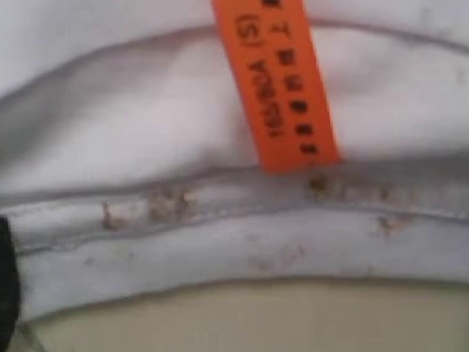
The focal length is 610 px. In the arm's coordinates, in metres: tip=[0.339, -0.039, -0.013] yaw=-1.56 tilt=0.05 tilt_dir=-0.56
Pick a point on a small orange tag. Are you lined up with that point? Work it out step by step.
Small orange tag: pixel (264, 26)
Where the gripper would land: (253, 244)
Offset right in the picture ≈ 0.001 m
Offset up in the picture ≈ 0.048 m
Picture right, in the arm's axes = (cos(yaw), sin(yaw)) = (cos(-1.56), sin(-1.56)) = (0.011, -1.000)
Picture up, in the arm's axes = (-sin(yaw), cos(yaw)) = (1.000, 0.011)
Move = offset right * picture right + offset up * picture up = 0.001 * (0.011, -1.000) + 0.048 * (1.000, 0.011) = (0.048, 0.000) m
New position = tip + move = (0.339, -0.039) + (0.048, 0.000) = (0.387, -0.039) m
Length of the move = sqrt(0.048^2 + 0.000^2) = 0.048 m
Lined up (within 0.02 m)? 0.048 >= 0.02, so no
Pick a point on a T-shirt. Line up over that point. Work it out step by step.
T-shirt: pixel (41, 83)
Where the gripper would land: (253, 244)
Offset right in the picture ≈ -0.041 m
Offset up in the picture ≈ 0.033 m
Picture right, in the arm's axes = (cos(yaw), sin(yaw)) = (cos(-1.56), sin(-1.56)) = (0.011, -1.000)
Picture up, in the arm's axes = (-sin(yaw), cos(yaw)) = (1.000, 0.011)
Move = offset right * picture right + offset up * picture up = -0.041 * (0.011, -1.000) + 0.033 * (1.000, 0.011) = (0.033, 0.041) m
New position = tip + move = (0.339, -0.039) + (0.033, 0.041) = (0.372, 0.002) m
Length of the move = sqrt(0.033^2 + 0.041^2) = 0.053 m
Lined up before moving (within 0.02 m)? 0.053 >= 0.02, so no
